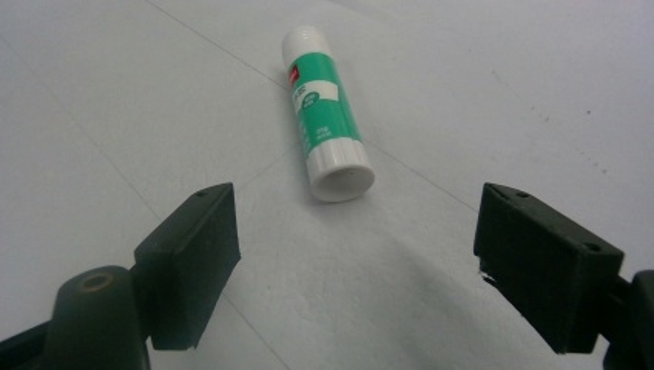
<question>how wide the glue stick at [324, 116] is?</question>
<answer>2.4 cm</answer>
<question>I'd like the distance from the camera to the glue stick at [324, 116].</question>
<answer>14.0 cm</answer>
